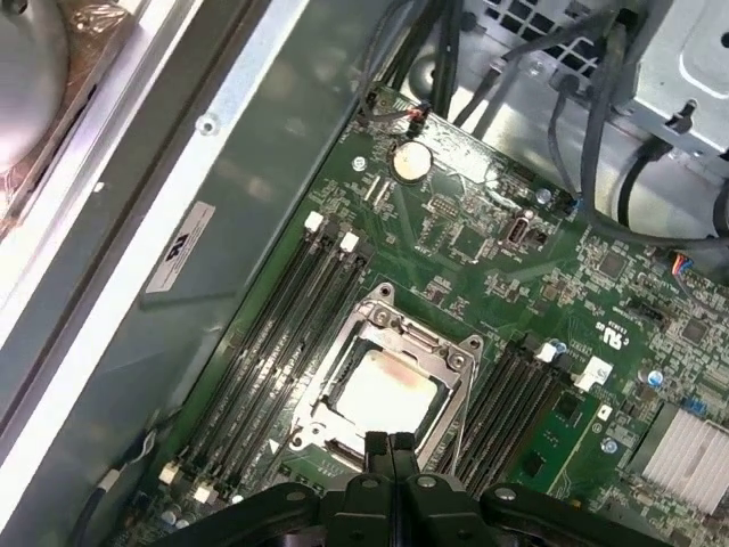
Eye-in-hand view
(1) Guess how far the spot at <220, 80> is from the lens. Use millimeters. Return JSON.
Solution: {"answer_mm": 93}
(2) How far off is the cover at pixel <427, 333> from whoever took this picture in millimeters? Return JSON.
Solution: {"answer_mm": 237}
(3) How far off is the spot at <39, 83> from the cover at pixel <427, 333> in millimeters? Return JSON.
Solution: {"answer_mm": 251}
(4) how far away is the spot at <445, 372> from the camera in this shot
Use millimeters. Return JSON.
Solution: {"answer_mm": 236}
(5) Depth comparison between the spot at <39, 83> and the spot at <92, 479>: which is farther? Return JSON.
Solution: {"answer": "spot at <39, 83>"}
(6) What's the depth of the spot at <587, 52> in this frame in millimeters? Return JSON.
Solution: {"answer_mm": 230}
